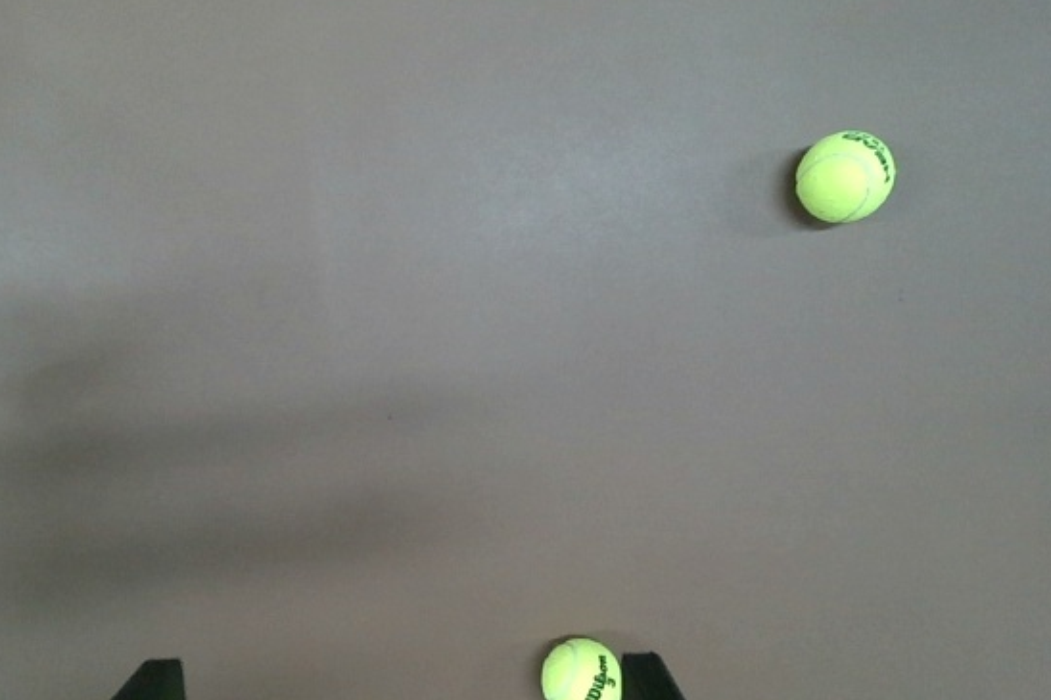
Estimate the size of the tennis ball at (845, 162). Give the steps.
Actual span: about 6.6 cm
Endpoints: (845, 131), (845, 221)
Span in pixels = 221 - 131 = 90 px
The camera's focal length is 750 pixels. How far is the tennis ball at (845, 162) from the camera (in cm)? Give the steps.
Depth = focal length * actual span / span in pixels = 750 * 6.6 / 90 = 55.0 cm
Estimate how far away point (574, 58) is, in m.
0.581
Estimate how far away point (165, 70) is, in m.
0.588
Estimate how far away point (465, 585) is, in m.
0.651
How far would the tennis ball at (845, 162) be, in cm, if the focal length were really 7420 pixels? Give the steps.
Depth = focal length * actual span / span in pixels = 7420 * 6.6 / 90 = 544.1 cm
